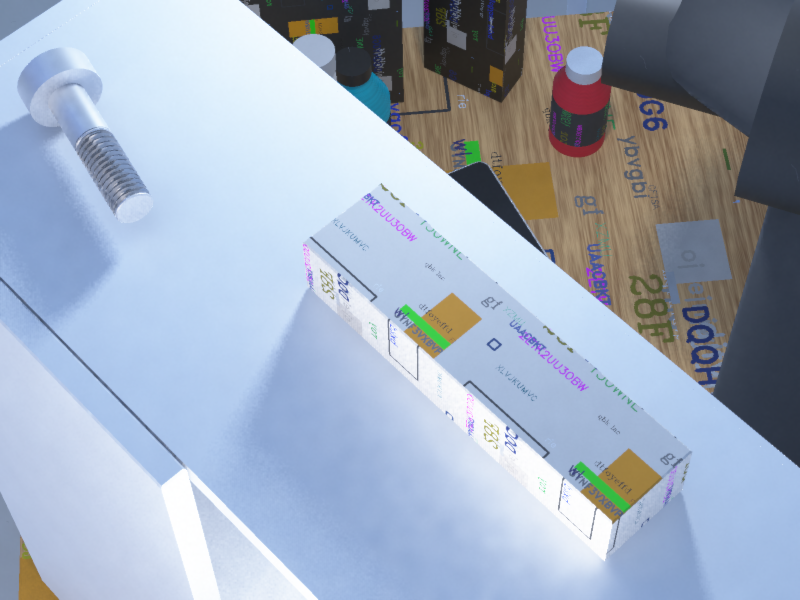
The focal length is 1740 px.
From where the camera stands, is the bottle @ (x=579, y=104) or the box @ (x=496, y=370) closer? Tell me briefly.
Answer: The box is closer.
Can you estimate how far the box @ (x=496, y=370) is from the bottle @ (x=579, y=104)? Tell me briefly.
Answer: They're about 728 millimetres apart.
distance the bolt @ (x=72, y=108) and pixel (x=294, y=28)
Tell me briefly.
Answer: It's about 617 millimetres.
Give the depth of the bolt @ (x=72, y=108) relative to the camera. Tell me briefly.
Answer: About 833 millimetres from the camera.
Tell me the distance from the viewpoint to pixel (x=676, y=574). Tell me briefly.
Answer: 730 millimetres or so.
Compute the depth of pixel (x=193, y=345) in camera coordinates. Tell me briefly.
Answer: Roughly 794 millimetres from the viewpoint.
Check: pixel (x=108, y=301) nearer than 370 millimetres to camera? Answer yes or no.
Answer: no
From the camera's point of view, which is nearer: pixel (x=413, y=16) or pixel (x=407, y=219)? Tell me briefly.
Answer: Pretty sure it's pixel (x=407, y=219).
